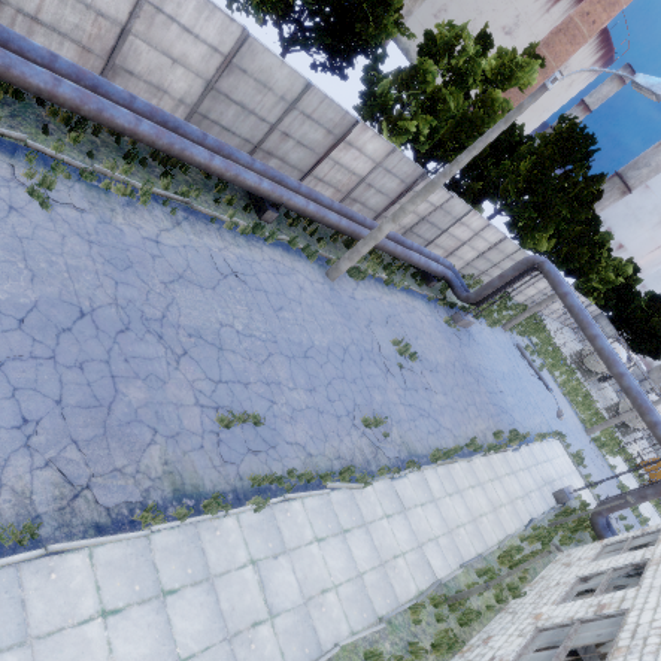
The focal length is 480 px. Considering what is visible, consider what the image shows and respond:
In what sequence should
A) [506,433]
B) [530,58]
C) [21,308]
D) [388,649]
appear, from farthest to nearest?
1. [530,58]
2. [506,433]
3. [388,649]
4. [21,308]

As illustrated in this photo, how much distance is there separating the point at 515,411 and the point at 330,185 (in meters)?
15.4

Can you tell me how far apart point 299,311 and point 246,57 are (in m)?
7.78

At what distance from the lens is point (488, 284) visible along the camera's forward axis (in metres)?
26.5

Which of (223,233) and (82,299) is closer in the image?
(82,299)

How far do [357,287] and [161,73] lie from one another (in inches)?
397

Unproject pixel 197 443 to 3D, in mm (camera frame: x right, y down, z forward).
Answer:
(-2710, 2322, 9275)

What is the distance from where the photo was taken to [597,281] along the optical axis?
6147 cm

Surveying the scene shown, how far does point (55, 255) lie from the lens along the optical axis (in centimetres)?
943

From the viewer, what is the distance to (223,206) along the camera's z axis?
1575 cm

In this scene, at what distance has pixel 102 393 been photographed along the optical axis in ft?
27.3

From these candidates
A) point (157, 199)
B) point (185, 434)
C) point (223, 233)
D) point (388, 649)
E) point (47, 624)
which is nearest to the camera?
point (47, 624)

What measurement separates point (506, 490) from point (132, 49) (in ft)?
65.4

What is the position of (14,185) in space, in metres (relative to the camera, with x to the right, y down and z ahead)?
(-6.60, -2.98, 9.70)

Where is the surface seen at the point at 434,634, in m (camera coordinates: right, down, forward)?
(2.54, 7.46, 11.21)

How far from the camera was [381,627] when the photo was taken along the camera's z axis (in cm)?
986

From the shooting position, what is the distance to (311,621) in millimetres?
8772

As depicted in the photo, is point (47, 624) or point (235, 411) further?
point (235, 411)

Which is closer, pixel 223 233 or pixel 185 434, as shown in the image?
pixel 185 434

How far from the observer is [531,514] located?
65.7 feet

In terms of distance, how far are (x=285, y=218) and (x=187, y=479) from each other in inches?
491

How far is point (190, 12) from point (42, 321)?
10116 millimetres

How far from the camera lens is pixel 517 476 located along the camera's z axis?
69.7 ft
